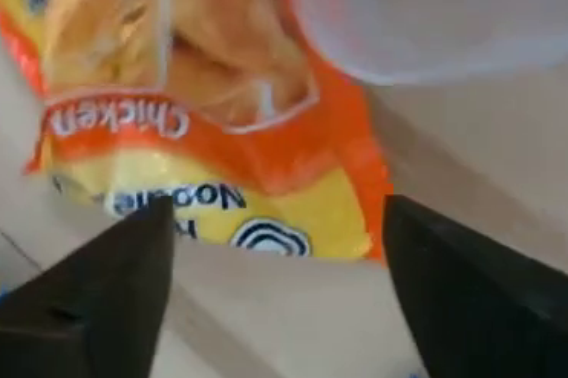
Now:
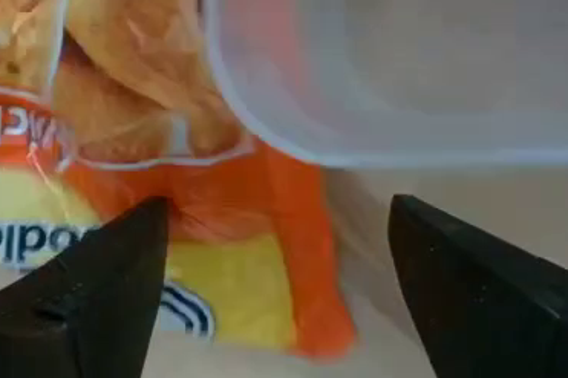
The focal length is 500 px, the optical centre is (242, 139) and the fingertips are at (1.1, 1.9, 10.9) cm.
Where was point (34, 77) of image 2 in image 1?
[142, 73]
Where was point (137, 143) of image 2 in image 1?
[238, 107]
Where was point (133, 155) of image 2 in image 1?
[236, 117]
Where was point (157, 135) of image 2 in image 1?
[249, 98]
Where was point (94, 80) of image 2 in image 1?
[198, 65]
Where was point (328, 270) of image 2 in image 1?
[385, 191]
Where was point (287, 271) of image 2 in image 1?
[355, 197]
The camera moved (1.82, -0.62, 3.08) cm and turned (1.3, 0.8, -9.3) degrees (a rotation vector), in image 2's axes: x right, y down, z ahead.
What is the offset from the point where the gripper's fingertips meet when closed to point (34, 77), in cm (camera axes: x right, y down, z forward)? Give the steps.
In image 1: (142, 73)
Lens distortion: small
Corrected for the turn = (142, 73) rotated by (-1.3, -0.8, 9.3) degrees = (146, 68)
Disparity in x = 146 - 34 = 112 px
Pixels from centre = 146 - 242 = -96 px
Depth = (focal length * move right - pixels from centre * move ahead) / disparity = (500 * 1.82 - (-96) * 3.08) / 112 = (910 - (-295.68)) / 112 = 1205.68 / 112 = 10.8 cm
Right of the camera = (x - centre x) * depth / focal length = (34 - 242) * 10.8 / 500 = -4.5 cm
Down from the camera = (y - centre y) * depth / focal length = (77 - 139) * 10.8 / 500 = -1.3 cm
Offset = (right, down, depth) - fingertips = (-4.5, -1.3, 10.8) - (1.1, 1.9, 10.9) = (-5.6, -3.2, -0.1) cm
Between the fingers? no
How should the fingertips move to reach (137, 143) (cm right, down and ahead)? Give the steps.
In image 1: (238, 107)
Lens distortion: small
Corrected for the turn = (238, 107) rotated by (-1.3, -0.8, 9.3) degrees = (235, 118)
Disparity in x = 235 - 137 = 98 px
Pixels from centre = 235 - 242 = -7 px
Depth = (focal length * move right - pixels from centre * move ahead) / disparity = (500 * 1.82 - (-7) * 3.08) / 98 = (910 - (-21.56)) / 98 = 931.56 / 98 = 9.5 cm
Right of the camera = (x - centre x) * depth / focal length = (137 - 242) * 9.5 / 500 = -2.0 cm
Down from the camera = (y - centre y) * depth / focal length = (143 - 139) * 9.5 / 500 = 0.1 cm
Offset = (right, down, depth) - fingertips = (-2.0, 0.1, 9.5) - (1.1, 1.9, 10.9) = (-3.1, -1.8, -1.4) cm
Between the fingers? no
